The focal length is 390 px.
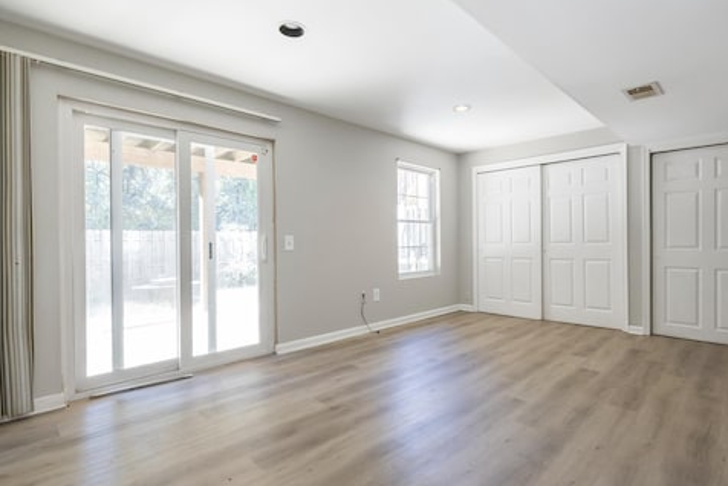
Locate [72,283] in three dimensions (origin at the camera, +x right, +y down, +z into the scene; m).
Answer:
(-2.07, 0.29, 2.95)

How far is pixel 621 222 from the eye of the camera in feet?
14.6

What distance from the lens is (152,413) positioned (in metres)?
2.71

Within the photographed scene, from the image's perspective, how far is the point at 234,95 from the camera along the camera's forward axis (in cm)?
368

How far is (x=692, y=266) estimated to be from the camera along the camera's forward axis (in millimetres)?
4052

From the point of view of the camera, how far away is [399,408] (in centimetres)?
261

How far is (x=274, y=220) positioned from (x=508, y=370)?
261cm

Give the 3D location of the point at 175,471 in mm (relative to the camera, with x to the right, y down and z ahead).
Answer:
(-924, 1130, 2010)

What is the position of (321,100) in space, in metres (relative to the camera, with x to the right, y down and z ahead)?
(-0.40, -1.43, 3.89)

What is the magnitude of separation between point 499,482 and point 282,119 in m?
3.58

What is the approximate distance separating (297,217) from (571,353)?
308cm

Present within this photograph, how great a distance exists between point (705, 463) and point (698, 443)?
0.21 m

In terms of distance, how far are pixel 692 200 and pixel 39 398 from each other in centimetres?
614

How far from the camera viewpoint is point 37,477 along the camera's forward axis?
6.61ft

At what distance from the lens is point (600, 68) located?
99.0 inches

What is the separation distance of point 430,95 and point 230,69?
178 cm

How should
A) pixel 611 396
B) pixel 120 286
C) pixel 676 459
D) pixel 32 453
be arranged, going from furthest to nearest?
pixel 120 286
pixel 611 396
pixel 32 453
pixel 676 459

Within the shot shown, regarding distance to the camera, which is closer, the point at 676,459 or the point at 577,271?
the point at 676,459

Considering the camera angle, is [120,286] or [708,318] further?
[708,318]

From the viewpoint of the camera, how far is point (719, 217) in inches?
152

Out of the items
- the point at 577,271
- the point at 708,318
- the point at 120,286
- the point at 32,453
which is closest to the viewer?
the point at 32,453

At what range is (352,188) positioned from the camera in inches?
183

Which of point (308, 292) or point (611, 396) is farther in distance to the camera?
point (308, 292)
